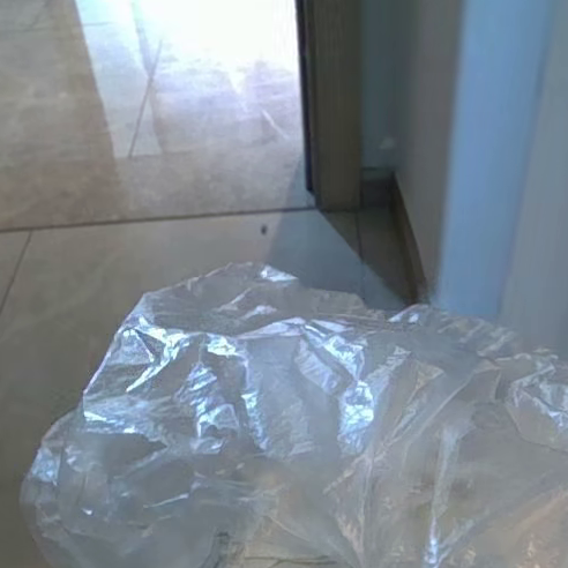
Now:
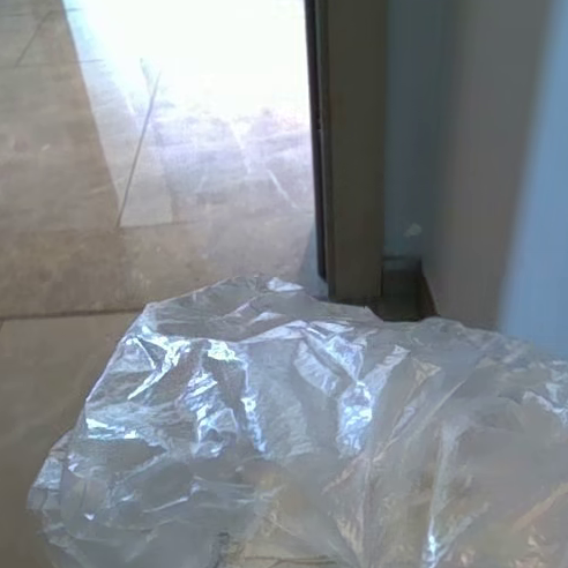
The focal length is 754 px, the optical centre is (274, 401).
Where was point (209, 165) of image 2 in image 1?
[209, 107]
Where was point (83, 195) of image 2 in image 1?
[98, 133]
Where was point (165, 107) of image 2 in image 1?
[169, 61]
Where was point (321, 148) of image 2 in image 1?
[306, 69]
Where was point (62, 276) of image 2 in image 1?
[82, 195]
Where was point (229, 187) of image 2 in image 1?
[227, 124]
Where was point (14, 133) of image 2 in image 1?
[32, 84]
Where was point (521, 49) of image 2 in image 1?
out of view
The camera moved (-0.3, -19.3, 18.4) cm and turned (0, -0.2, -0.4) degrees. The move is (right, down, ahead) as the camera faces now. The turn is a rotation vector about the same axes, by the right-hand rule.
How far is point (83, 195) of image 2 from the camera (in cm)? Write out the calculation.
Same point in image 1: (98, 133)
Lens distortion: small
Corrected for the turn = (98, 133) rotated by (0, 0.2, 0.4) degrees = (103, 132)
Parallax in y = 132 - 195 = -63 px
Pixels from centre = 132 - 401 = -269 px
Depth = (focal length * move down - pixels from centre * move ahead) / parallax = (754 * (-19.3) - (-269) * 18.4) / (-63) = (-14552.2 - (-4949.6)) / (-63) = -9602.6 / (-63) = 152.4 cm
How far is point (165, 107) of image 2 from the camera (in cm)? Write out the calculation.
Same point in image 1: (169, 61)
Lens distortion: small
Corrected for the turn = (169, 61) rotated by (0, 0.2, 0.4) degrees = (174, 60)
Parallax in y = 60 - 107 = -47 px
Pixels from centre = 60 - 401 = -341 px
Depth = (focal length * move down - pixels from centre * move ahead) / parallax = (754 * (-19.3) - (-341) * 18.4) / (-47) = (-14552.2 - (-6274.4)) / (-47) = -8277.8 / (-47) = 176.1 cm
